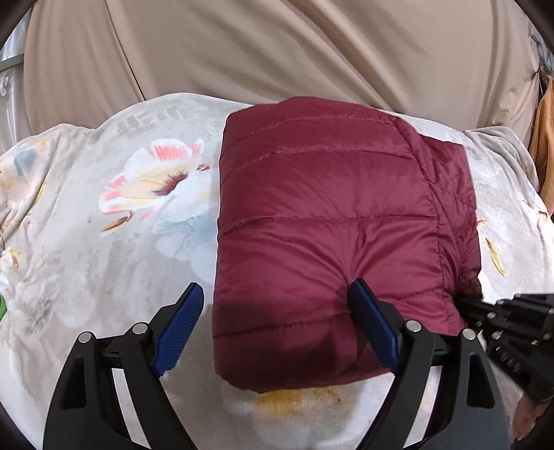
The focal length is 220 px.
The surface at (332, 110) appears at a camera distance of 0.193 m.
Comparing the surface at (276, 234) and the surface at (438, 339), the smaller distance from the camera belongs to the surface at (438, 339).
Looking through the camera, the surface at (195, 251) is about 0.204 m away.
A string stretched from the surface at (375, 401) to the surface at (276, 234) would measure 0.139 m.
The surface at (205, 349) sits 0.137 m from the camera.
